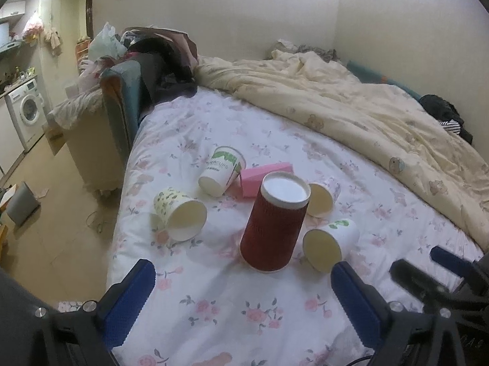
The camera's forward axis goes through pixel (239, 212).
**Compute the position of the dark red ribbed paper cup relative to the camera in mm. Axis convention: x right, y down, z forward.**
(41, 9, 226)

